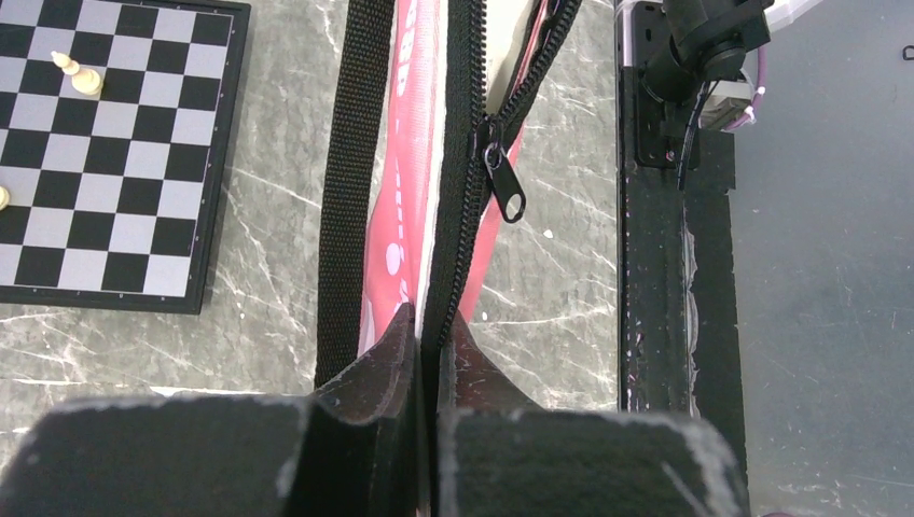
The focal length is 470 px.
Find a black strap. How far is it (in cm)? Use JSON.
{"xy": [360, 85], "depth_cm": 15.2}
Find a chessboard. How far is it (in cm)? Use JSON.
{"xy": [112, 155], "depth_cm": 42.7}
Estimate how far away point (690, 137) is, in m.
0.48
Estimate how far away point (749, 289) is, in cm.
48.0
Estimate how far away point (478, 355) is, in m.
0.10
